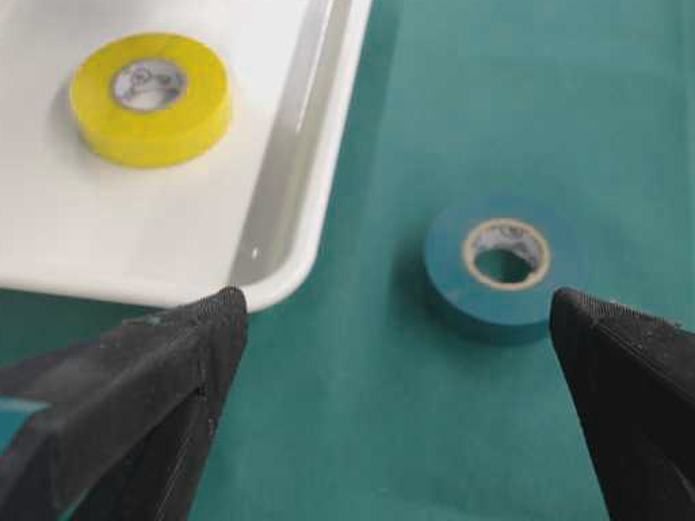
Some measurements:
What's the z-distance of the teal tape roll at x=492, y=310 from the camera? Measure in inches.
Around 14.1 in.

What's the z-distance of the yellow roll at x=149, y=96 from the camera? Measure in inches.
Around 16.6 in.

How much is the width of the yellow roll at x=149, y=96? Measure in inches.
Just about 3.0 in.

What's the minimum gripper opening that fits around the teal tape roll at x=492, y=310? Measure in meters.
Somewhere near 0.067 m.

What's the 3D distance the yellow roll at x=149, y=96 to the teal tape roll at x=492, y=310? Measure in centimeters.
Approximately 20.0 cm.

